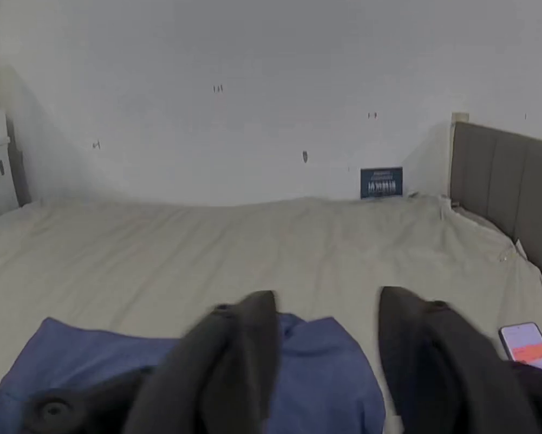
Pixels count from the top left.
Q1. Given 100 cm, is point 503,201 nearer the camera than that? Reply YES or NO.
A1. YES

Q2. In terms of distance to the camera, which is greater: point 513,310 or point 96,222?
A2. Point 96,222

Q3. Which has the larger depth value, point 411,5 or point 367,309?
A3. Point 411,5

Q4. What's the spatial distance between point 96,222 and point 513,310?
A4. 130 cm

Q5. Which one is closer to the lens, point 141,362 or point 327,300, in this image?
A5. Point 141,362

